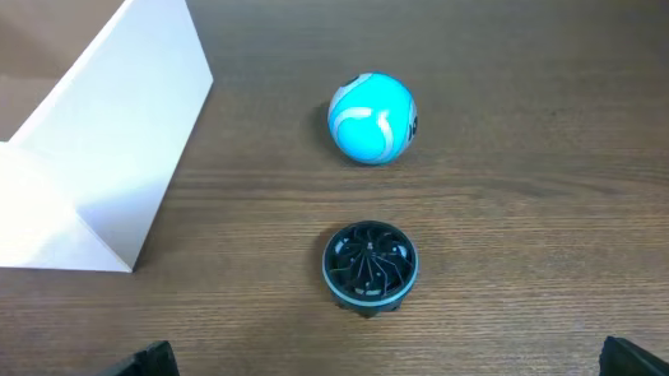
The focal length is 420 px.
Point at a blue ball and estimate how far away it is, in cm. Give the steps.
Pixel: (374, 111)
Edges: (336, 143), (411, 95)
Span in the image = √((411 - 336)² + (143 - 95)²) = 89 px
True span ≈ 5.8 cm
Distance = focal length · true span / span in the image = 420 · 5.8 / 89 = 27.4 cm
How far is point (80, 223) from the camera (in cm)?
20.6
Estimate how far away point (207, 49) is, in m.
0.388
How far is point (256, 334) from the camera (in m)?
0.225
